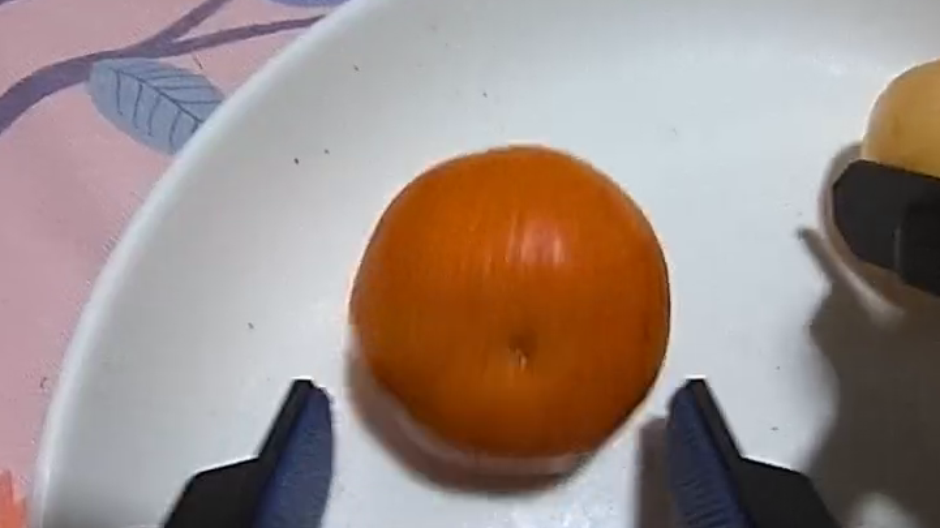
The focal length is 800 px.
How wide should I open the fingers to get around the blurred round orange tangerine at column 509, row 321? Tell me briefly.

Close to 0.043 m.

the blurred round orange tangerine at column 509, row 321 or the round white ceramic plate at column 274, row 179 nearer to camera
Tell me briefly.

the blurred round orange tangerine

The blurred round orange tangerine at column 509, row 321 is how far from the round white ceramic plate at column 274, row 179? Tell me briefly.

Somewhere around 0.058 m.

